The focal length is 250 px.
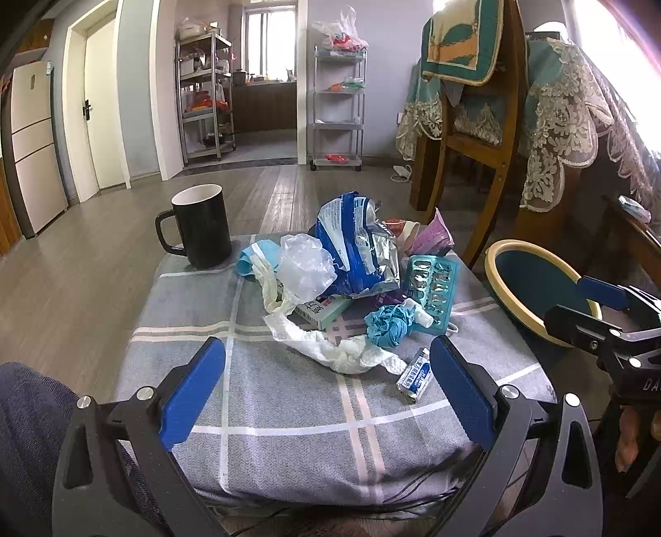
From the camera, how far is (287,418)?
19.7 cm

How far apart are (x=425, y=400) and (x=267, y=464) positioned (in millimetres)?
155

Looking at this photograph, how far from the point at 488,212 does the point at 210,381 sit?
72.6cm

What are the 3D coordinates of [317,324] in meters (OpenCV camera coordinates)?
(-0.012, 0.060, 0.282)

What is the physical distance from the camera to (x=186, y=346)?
251mm

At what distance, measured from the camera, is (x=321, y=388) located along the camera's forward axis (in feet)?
0.74

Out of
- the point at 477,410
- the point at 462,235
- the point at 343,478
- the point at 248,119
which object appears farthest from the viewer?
the point at 248,119

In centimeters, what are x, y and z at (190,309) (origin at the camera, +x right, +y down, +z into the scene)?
(-18.1, 5.0, 29.8)

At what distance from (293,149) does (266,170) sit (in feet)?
2.19

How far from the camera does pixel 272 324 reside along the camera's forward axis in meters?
0.26

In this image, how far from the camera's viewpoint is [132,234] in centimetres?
96.3

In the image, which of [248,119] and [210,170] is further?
[248,119]

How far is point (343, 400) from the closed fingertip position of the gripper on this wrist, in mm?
120

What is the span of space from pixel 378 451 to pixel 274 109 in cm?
363.0

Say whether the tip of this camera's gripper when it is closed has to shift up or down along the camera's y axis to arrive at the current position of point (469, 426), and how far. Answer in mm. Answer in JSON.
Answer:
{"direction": "down", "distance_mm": 19}

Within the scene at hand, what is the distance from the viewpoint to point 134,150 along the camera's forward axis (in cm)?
145.0

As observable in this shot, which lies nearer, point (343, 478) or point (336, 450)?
point (343, 478)

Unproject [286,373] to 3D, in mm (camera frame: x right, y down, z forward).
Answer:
(-42, 102, 236)

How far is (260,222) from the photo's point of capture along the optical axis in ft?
3.27

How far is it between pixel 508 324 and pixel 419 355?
6.13 inches

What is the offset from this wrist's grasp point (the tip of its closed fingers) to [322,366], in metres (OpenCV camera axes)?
(-0.005, 0.062, 0.115)

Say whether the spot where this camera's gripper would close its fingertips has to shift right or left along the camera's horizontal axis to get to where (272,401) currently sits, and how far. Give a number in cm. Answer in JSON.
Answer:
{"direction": "left", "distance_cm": 5.1}

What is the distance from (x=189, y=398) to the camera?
7.2 centimetres

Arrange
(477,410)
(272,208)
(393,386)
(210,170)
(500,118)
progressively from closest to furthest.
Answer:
(477,410) < (393,386) < (500,118) < (272,208) < (210,170)

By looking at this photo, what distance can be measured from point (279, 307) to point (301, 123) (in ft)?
5.41

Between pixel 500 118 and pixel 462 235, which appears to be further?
pixel 462 235

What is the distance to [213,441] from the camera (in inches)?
6.66
